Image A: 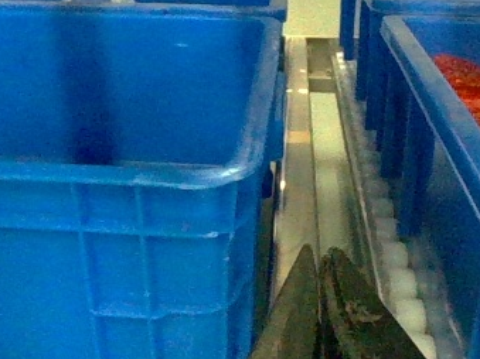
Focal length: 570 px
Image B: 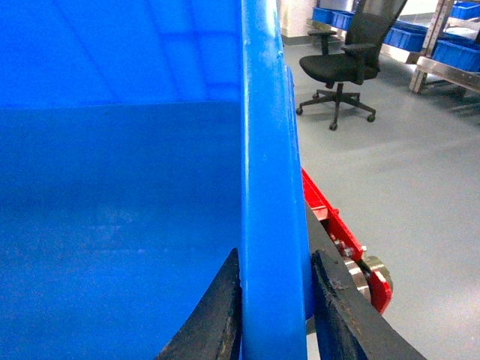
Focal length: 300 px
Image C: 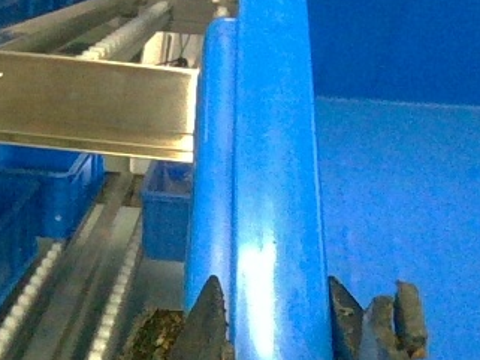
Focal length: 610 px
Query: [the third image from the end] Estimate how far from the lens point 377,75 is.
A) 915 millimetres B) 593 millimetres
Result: B) 593 millimetres
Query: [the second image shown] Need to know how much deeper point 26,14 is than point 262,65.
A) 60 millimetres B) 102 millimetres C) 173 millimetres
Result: B) 102 millimetres
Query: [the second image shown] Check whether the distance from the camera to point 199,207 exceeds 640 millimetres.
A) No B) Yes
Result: A) No
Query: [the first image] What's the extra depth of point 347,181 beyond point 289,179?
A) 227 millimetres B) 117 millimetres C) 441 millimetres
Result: B) 117 millimetres
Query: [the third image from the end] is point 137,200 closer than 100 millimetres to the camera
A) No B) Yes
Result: A) No
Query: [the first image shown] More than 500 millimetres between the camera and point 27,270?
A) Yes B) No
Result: B) No
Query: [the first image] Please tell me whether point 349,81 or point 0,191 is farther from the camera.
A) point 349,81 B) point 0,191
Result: A) point 349,81
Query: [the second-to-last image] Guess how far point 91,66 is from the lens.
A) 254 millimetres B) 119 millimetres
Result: A) 254 millimetres
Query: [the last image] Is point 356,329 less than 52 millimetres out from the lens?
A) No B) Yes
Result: A) No
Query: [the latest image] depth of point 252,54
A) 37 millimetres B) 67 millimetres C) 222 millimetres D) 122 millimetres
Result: D) 122 millimetres
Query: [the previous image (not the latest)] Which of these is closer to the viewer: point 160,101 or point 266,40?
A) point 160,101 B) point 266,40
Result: B) point 266,40
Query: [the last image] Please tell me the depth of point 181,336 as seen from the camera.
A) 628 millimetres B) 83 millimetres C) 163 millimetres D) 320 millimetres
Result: B) 83 millimetres
